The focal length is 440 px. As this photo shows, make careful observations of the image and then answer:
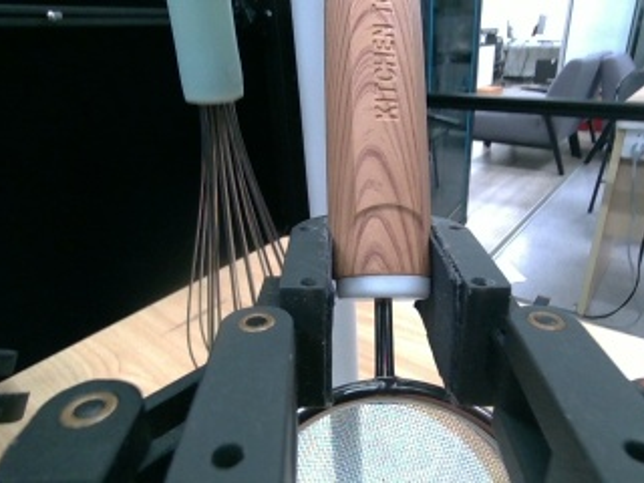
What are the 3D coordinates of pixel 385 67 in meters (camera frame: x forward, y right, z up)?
(0.098, 0.014, 0.039)

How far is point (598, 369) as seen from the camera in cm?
5.8

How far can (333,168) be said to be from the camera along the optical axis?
102 mm

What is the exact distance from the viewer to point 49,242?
107.9 cm

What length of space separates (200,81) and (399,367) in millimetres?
358

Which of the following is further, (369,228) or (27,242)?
(27,242)

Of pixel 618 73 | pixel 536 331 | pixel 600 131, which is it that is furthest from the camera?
pixel 600 131

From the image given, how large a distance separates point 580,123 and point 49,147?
315.7 centimetres

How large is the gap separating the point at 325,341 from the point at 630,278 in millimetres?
2022

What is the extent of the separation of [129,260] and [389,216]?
1268 mm

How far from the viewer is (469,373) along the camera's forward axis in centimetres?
7.8

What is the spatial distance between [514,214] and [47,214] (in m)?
2.14

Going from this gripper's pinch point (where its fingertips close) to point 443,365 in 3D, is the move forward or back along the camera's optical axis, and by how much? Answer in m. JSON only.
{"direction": "back", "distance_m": 0.028}

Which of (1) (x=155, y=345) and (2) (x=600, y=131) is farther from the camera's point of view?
(2) (x=600, y=131)

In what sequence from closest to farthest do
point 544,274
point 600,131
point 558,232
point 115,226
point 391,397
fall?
point 391,397, point 115,226, point 544,274, point 558,232, point 600,131

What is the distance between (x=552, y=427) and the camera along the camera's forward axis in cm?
5.4

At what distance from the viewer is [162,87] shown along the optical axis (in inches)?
46.22

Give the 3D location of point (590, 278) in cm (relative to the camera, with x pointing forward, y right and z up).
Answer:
(145.7, 93.7, -13.0)

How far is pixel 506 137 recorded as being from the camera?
291.6cm

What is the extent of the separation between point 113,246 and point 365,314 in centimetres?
90.9

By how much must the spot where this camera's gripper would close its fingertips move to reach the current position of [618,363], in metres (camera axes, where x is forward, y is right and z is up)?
(0.305, 0.282, -0.116)

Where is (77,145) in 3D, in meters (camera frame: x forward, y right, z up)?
(1.066, -0.573, 0.226)

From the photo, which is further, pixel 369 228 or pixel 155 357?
pixel 155 357

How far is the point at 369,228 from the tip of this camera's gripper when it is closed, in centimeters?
2.0

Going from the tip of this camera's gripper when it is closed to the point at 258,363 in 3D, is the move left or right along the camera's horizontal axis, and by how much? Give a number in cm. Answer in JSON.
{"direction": "left", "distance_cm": 2.5}

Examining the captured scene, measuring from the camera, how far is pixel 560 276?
5.733 feet

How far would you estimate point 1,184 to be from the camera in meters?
0.98
